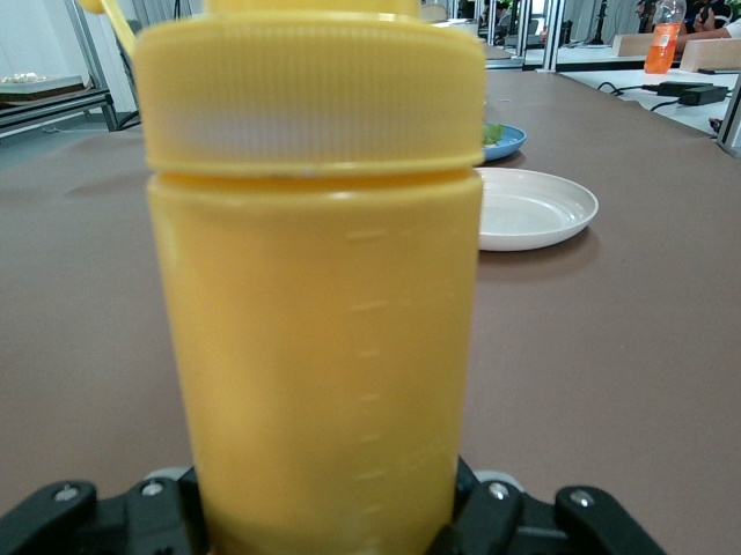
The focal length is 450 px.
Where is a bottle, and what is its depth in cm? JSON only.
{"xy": [314, 313], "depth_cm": 6.9}
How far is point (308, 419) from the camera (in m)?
0.08
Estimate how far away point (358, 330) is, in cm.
7.1
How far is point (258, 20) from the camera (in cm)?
5.8
